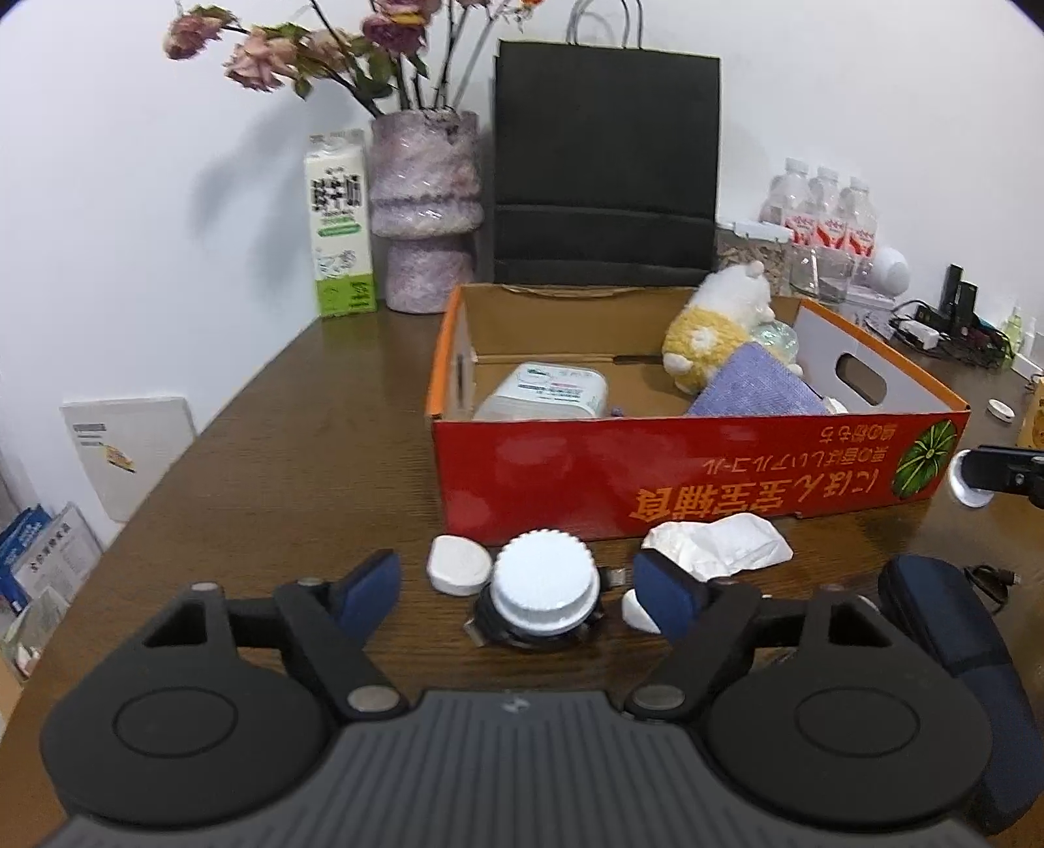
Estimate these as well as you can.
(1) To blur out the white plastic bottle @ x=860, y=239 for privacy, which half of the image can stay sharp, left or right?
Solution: left
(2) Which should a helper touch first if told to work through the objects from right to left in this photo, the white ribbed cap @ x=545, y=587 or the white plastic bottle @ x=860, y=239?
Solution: the white plastic bottle
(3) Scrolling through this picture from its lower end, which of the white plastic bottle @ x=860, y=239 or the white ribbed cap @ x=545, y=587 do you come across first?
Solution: the white ribbed cap
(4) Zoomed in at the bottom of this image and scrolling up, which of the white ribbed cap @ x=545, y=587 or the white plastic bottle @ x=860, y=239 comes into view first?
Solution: the white ribbed cap
